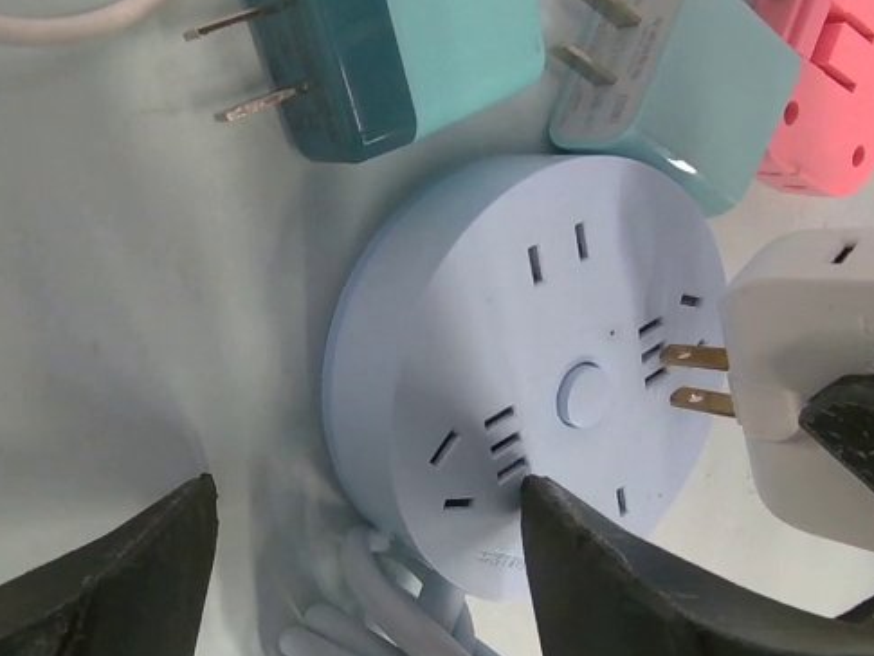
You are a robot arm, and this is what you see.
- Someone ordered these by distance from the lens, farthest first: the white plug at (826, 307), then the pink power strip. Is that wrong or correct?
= wrong
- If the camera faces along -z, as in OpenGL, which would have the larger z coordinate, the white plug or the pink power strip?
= the white plug
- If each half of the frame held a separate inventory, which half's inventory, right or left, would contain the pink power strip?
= right
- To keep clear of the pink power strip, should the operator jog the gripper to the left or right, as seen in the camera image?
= left
